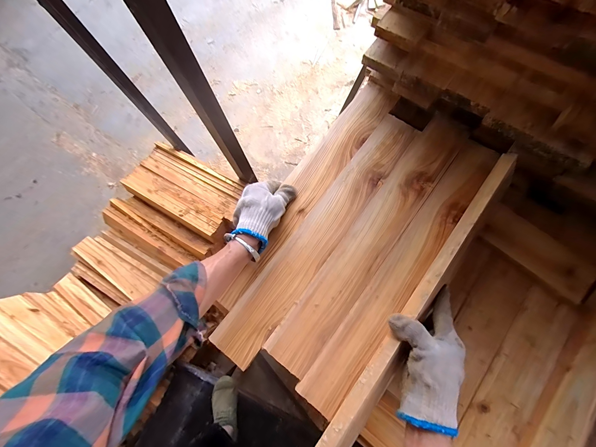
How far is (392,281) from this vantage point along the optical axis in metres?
0.408

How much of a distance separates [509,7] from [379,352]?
449mm

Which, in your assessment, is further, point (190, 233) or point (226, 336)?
point (190, 233)

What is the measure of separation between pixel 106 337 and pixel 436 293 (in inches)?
15.99

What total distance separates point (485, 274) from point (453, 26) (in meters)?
0.386

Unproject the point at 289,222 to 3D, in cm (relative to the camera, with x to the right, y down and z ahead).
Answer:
(-1.5, -0.2, 45.1)

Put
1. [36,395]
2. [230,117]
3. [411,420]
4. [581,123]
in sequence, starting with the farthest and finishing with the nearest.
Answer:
1. [230,117]
2. [581,123]
3. [411,420]
4. [36,395]

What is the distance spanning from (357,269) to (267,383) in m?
1.611

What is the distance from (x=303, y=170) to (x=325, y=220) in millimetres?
105

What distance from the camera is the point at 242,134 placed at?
7.127ft

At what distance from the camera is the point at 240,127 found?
2.201 metres

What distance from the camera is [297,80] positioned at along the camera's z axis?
7.483 feet

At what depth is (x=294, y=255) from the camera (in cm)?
43.1

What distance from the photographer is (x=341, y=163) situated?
47.6 centimetres

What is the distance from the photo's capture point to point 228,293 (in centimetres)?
42.1

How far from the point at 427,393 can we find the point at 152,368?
0.296 metres

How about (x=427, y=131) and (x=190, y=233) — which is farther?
(x=190, y=233)

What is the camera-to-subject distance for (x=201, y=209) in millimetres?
1022

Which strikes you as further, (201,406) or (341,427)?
(201,406)

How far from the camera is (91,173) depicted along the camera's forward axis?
2147 mm

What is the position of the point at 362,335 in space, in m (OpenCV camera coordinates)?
(0.097, 0.167, 0.387)

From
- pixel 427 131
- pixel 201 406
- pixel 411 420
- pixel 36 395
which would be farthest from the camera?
pixel 201 406

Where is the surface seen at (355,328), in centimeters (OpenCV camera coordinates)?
(8.7, 15.9, 39.1)
